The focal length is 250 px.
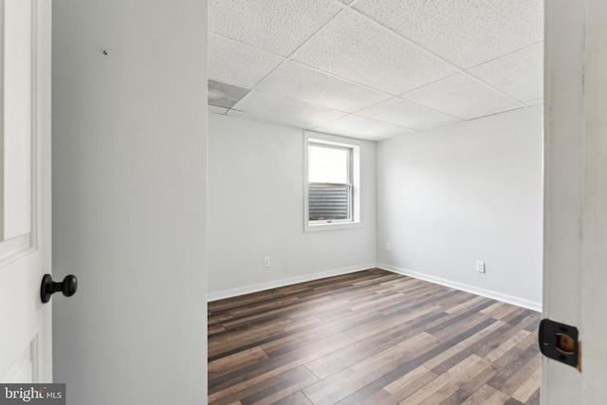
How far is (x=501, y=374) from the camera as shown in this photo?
1.74 m

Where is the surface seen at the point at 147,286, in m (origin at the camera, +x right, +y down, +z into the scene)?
(-0.57, 0.31, 0.92)

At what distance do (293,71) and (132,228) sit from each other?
1.75 metres

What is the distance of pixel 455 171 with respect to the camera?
3.45 metres

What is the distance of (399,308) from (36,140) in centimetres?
308

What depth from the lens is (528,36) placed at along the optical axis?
5.24 ft

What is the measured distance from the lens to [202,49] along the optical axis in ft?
3.35

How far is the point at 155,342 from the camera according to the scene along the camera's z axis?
930mm

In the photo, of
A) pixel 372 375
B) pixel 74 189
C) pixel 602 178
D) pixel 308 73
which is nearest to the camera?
pixel 602 178

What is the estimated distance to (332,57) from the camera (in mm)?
1859

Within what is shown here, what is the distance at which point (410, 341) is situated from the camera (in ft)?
6.97

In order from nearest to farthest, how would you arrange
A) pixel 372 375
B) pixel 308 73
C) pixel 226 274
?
pixel 372 375, pixel 308 73, pixel 226 274

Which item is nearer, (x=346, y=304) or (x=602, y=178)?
(x=602, y=178)

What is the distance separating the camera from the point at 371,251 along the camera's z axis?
4473 mm

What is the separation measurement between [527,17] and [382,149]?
2981 millimetres

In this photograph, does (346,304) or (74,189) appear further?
(346,304)

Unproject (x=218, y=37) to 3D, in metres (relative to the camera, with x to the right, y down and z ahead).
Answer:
(-0.56, -1.09, 1.66)

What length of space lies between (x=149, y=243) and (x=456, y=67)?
243 cm

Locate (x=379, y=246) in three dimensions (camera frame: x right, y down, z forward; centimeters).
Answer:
(137, 78, 450)

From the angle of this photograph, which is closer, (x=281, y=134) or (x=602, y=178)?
(x=602, y=178)

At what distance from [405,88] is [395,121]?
105 cm

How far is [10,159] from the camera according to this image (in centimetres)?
49

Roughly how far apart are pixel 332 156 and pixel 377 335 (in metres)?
2.82
